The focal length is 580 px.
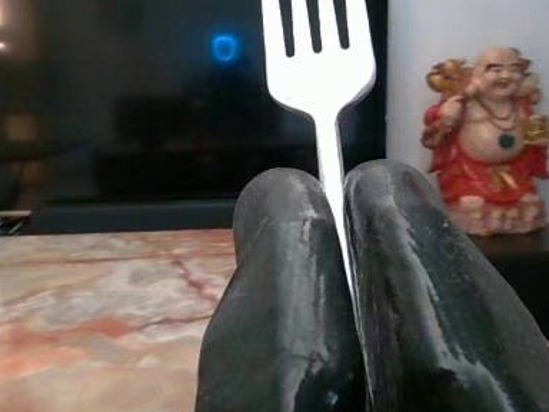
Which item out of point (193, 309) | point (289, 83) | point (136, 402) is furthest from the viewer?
point (193, 309)

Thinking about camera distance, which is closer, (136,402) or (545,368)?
(545,368)

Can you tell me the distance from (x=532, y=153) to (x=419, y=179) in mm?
1515

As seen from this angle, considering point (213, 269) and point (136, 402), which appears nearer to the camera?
point (136, 402)

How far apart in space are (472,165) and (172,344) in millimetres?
1109

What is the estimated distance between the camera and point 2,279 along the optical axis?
73.4 centimetres

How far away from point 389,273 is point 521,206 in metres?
1.503

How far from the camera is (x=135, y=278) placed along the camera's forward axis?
0.715 meters

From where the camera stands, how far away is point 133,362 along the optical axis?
501 mm

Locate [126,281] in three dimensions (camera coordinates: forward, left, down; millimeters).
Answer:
(705, 181, 92)

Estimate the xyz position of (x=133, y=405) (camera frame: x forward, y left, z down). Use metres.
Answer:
(0.433, 0.106, 0.151)

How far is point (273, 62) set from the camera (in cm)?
12.6

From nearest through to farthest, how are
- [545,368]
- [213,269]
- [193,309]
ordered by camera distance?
[545,368]
[193,309]
[213,269]

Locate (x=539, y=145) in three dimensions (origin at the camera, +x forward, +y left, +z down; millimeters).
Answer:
(1443, -660, -150)

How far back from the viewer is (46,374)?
48.5 cm

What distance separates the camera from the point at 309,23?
133 mm

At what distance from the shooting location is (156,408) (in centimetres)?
42.9

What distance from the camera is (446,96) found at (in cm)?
144.5

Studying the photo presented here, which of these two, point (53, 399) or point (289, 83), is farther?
point (53, 399)

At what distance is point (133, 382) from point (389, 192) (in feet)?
1.410

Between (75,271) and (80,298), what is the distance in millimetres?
114

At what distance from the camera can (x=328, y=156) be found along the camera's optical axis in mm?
112

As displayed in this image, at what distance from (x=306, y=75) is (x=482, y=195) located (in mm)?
1408
